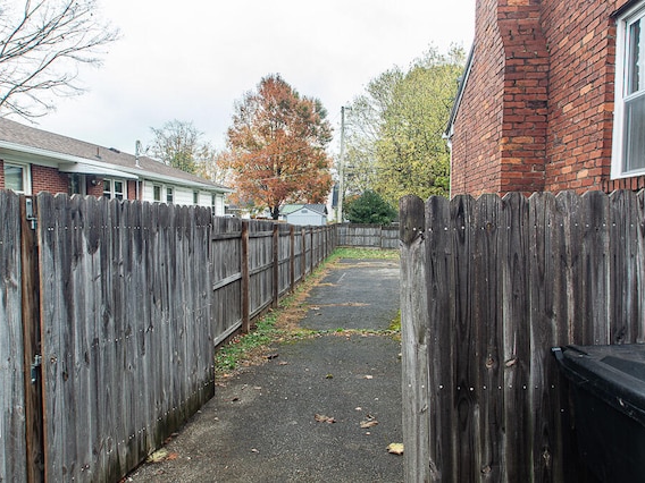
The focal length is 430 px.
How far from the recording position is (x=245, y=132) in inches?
1566

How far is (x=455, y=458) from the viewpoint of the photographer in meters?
2.31

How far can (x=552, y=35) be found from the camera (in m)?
4.94

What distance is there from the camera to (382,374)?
16.8 ft

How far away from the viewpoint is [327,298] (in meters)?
10.5

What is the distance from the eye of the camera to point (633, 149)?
3824 mm

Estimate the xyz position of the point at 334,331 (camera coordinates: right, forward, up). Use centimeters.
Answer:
(20, 721, -152)

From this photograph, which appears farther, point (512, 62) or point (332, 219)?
point (332, 219)

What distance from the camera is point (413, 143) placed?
26.9 metres

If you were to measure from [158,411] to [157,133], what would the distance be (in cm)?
4112

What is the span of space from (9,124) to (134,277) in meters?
15.8

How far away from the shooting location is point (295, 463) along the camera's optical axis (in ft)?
10.5

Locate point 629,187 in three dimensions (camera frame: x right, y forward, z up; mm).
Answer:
(2523, 3559, 444)

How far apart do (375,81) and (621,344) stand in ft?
102

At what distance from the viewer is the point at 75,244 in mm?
2527

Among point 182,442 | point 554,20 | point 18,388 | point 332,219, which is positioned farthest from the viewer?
point 332,219

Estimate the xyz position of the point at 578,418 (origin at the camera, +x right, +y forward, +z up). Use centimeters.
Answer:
(125, 211, -87)

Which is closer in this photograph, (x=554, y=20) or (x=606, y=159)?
(x=606, y=159)

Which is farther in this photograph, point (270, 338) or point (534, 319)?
point (270, 338)

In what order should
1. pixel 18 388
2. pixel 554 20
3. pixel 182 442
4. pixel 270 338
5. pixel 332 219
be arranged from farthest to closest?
pixel 332 219 > pixel 270 338 > pixel 554 20 > pixel 182 442 > pixel 18 388

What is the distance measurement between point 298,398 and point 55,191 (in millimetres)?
14270

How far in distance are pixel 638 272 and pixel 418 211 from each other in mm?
1292

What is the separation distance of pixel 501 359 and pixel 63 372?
2.48 meters
